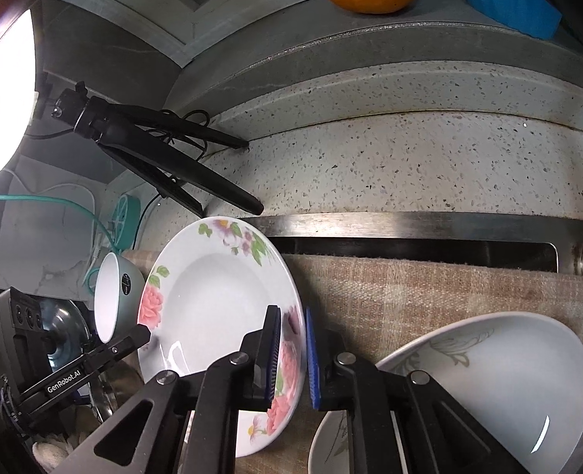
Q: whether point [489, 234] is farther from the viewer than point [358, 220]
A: No
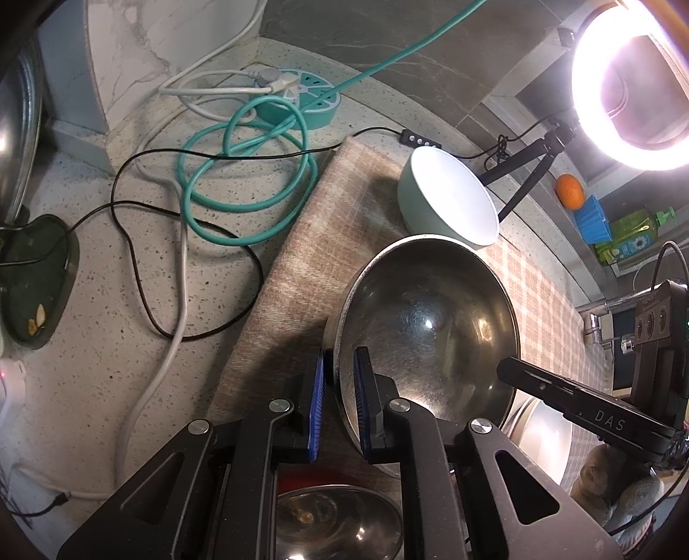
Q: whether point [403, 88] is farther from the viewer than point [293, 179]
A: Yes
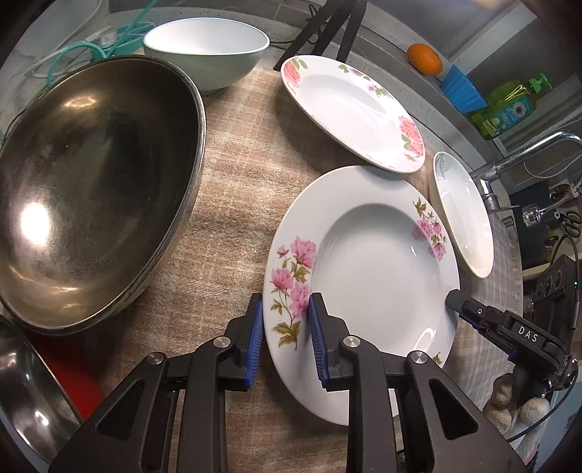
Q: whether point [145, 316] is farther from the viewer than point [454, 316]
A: No
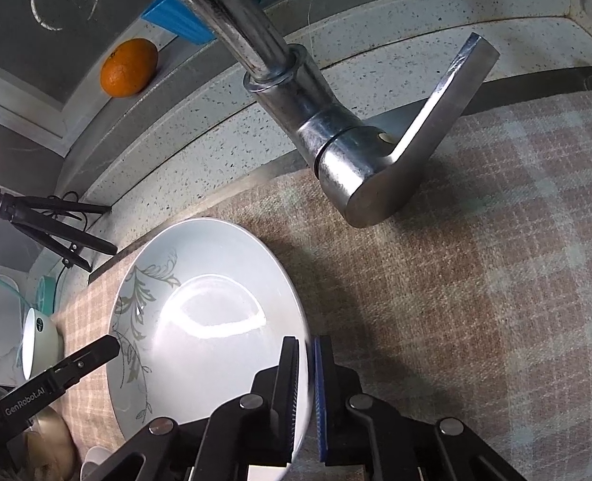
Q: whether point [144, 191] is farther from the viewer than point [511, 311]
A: Yes
